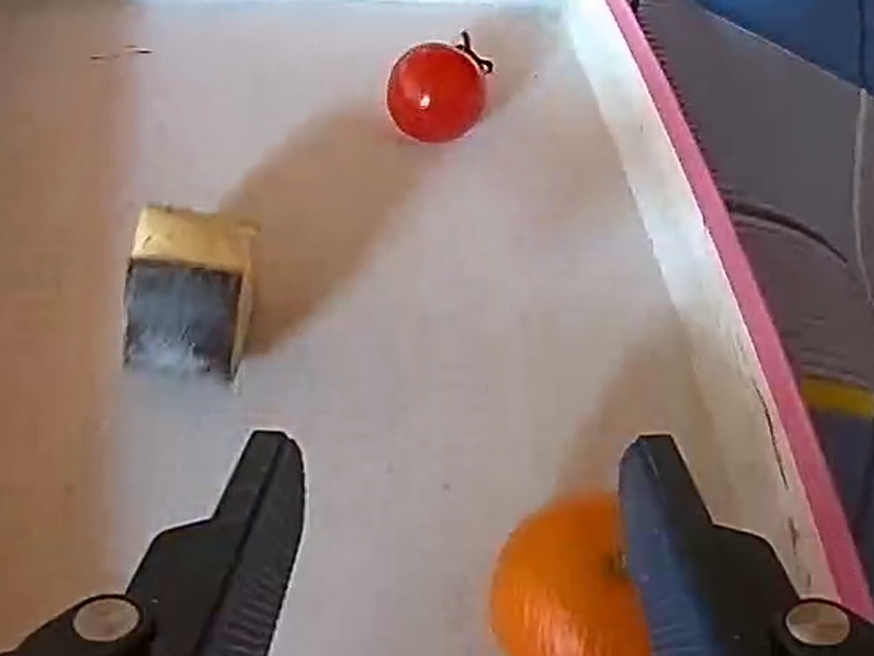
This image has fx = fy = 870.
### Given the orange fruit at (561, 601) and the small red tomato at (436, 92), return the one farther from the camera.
The small red tomato is further away.

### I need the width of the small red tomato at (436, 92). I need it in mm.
About 28 mm, judging by the image.

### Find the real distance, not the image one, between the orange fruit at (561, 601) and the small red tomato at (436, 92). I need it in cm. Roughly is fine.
Around 13 cm.

